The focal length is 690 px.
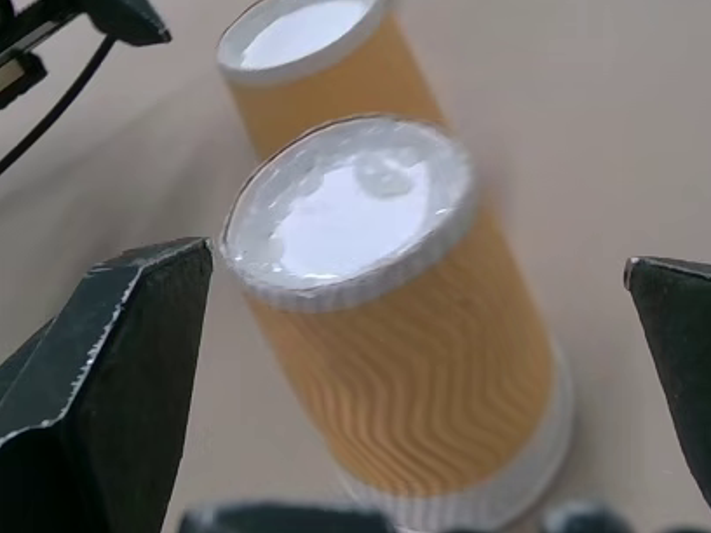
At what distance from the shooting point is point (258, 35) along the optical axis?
0.703 ft

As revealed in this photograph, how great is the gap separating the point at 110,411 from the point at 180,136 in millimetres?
325

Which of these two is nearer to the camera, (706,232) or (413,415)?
(413,415)

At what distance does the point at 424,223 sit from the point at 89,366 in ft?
0.268

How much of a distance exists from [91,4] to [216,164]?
0.104 meters

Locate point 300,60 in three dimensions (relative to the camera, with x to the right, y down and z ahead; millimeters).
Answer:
(-16, -60, 195)

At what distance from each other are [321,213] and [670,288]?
7.5 cm

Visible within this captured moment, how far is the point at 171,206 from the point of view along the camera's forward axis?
330mm

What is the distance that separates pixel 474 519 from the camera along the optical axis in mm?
176

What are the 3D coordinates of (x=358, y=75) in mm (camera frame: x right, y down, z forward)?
(1, -56, 200)

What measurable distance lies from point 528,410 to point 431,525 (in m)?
0.041

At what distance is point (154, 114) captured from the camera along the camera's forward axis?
15.54 inches

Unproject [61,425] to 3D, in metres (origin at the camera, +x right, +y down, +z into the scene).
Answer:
(-0.025, 0.013, 0.059)

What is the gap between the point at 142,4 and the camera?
0.779 feet

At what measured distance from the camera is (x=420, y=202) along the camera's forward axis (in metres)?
0.139

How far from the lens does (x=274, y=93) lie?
0.202 metres

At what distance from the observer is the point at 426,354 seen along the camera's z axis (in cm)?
14.4

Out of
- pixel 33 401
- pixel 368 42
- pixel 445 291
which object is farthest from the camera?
pixel 368 42

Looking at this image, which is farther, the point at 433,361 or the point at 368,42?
the point at 368,42

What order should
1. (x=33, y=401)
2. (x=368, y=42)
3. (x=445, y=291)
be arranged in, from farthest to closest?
(x=368, y=42) → (x=445, y=291) → (x=33, y=401)

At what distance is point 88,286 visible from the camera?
75mm

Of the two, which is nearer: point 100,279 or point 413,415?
point 100,279

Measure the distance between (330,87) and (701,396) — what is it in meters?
0.143
